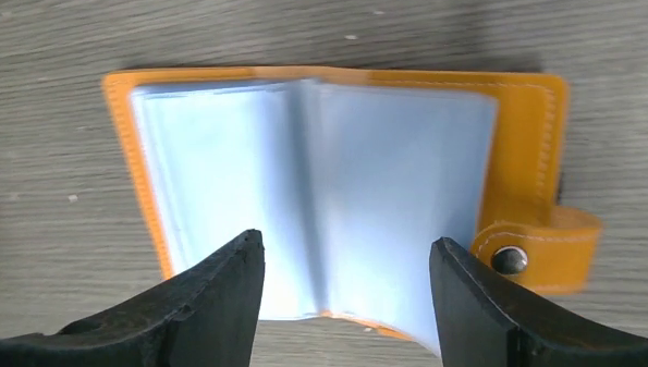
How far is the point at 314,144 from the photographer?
0.157 metres

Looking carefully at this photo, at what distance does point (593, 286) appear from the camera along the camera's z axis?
16.2 cm

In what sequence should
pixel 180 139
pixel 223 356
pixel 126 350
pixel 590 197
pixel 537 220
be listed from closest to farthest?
pixel 126 350 → pixel 223 356 → pixel 537 220 → pixel 590 197 → pixel 180 139

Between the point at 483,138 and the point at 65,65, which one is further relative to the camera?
the point at 65,65

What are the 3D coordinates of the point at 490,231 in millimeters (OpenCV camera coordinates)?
(45, 13, 123)

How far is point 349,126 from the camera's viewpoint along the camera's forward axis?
0.149 metres

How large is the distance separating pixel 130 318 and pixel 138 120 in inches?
4.31

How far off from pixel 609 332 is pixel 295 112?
110 mm

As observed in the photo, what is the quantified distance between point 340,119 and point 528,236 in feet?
0.218

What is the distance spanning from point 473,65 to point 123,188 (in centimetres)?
15.3

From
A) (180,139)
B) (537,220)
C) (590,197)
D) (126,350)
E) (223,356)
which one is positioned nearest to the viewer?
(126,350)

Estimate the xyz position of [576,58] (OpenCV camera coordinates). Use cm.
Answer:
(7.6, -3.8, 13.6)

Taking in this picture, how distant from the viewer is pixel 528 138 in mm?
127

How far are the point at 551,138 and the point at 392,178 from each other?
0.157 ft

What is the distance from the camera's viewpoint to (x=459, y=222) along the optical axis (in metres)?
0.141

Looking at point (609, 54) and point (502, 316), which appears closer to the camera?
point (502, 316)

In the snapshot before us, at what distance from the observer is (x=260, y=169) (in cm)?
16.6

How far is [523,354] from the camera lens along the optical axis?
0.067 m

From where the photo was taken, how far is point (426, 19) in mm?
145

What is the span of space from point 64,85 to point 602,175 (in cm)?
20.4

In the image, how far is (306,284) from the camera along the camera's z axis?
0.181m

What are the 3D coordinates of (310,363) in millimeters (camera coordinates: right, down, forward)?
(-6, 84, 219)
